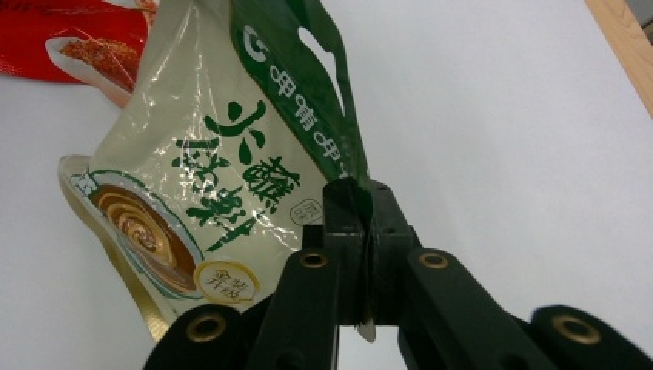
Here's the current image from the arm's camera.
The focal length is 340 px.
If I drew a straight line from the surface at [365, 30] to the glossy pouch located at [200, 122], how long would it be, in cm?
It comes to 18.6 centimeters.

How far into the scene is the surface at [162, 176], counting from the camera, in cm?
Its depth is about 12.3 centimeters.

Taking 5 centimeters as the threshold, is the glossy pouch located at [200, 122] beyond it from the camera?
yes

